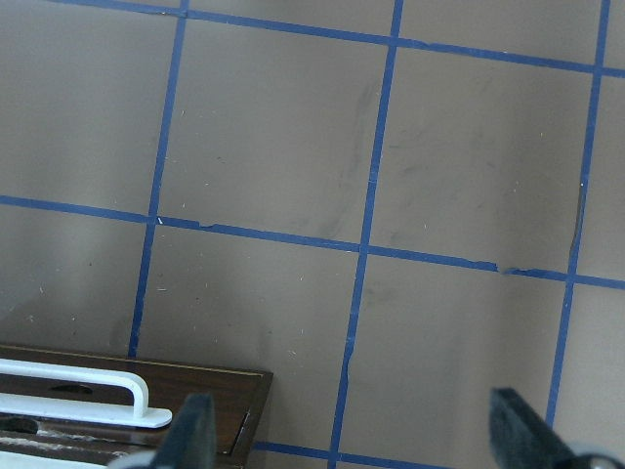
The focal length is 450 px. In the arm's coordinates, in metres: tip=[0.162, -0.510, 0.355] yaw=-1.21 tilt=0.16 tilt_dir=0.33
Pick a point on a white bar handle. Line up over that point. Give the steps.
White bar handle: pixel (138, 415)
Spot straight below the gripper: (327, 305)
Offset right in the image ≈ -0.151 m
Offset up in the image ≈ -0.065 m
Image right, in the arm's axes = (cos(yaw), sin(yaw)) = (cos(-1.21), sin(-1.21)) = (0.353, -0.936)
Image up, in the arm's axes = (-sin(yaw), cos(yaw)) = (0.936, 0.353)
Move = offset right × image right + offset up × image up = -0.151 × (0.353, -0.936) + (-0.065) × (0.936, 0.353) = (-0.114, 0.118) m
Goal = tip + move = (0.162, -0.510) + (-0.114, 0.118) = (0.048, -0.392) m
Length of the move = √((-0.114)² + 0.118²) = 0.164 m
Lined up to begin with (within 0.02 m)? 0.164 ≥ 0.02, so no
